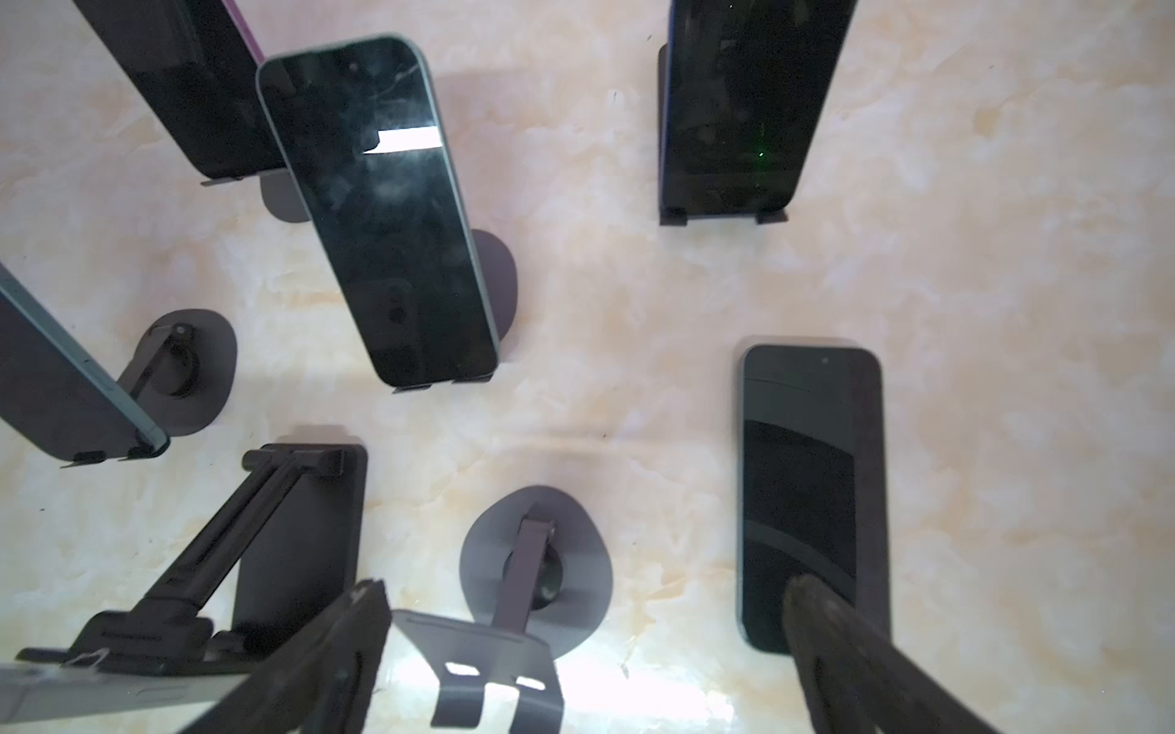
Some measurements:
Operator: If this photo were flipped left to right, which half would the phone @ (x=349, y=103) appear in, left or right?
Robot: Right
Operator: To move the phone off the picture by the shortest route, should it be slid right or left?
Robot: Left
